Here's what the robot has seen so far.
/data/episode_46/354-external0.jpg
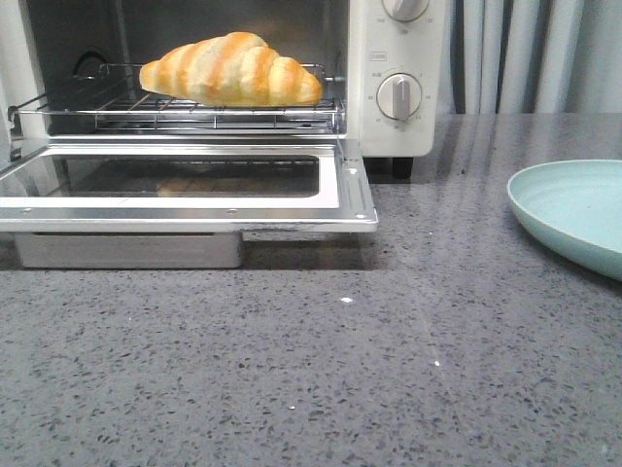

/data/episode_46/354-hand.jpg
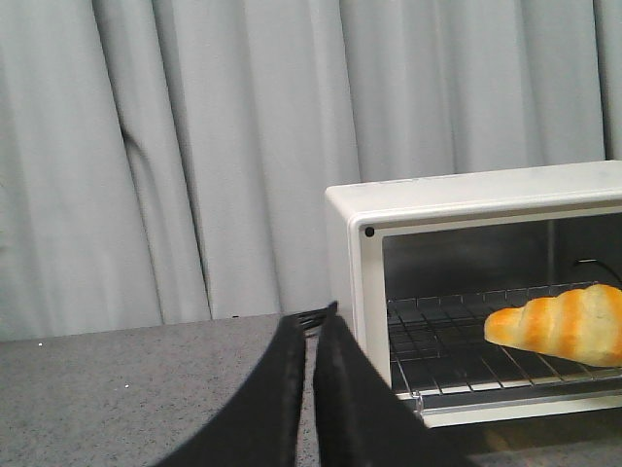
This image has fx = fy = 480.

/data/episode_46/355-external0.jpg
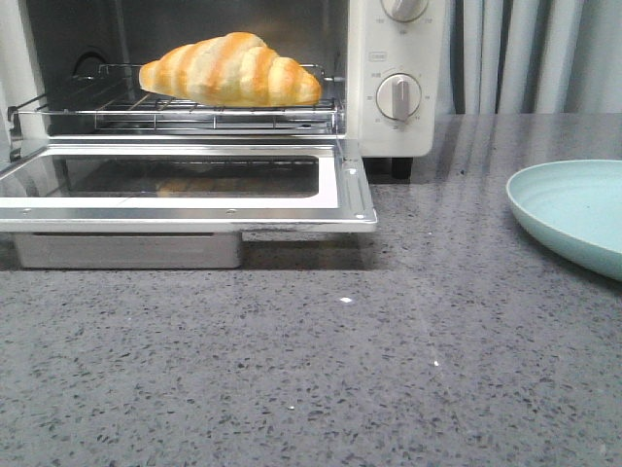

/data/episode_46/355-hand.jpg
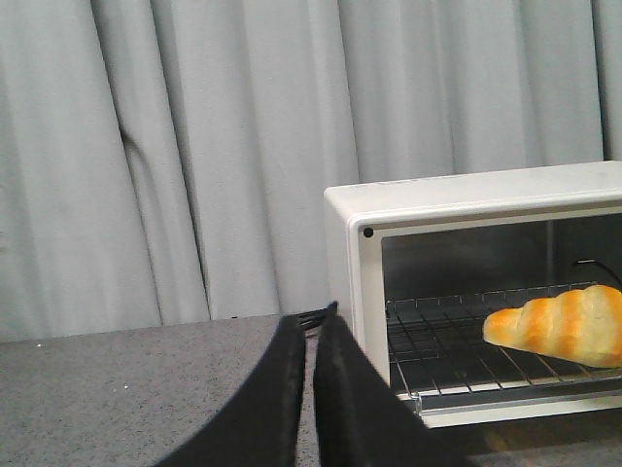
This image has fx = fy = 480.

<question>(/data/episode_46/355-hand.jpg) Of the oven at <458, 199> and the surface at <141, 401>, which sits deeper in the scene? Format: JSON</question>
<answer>{"result": "surface at <141, 401>"}</answer>
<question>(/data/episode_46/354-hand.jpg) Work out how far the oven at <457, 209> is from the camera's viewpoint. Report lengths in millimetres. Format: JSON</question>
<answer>{"result_mm": 366}</answer>
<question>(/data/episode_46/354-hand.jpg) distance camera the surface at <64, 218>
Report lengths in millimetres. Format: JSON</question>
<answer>{"result_mm": 699}</answer>
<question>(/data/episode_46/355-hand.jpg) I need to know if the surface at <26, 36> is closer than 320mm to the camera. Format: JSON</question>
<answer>{"result": false}</answer>
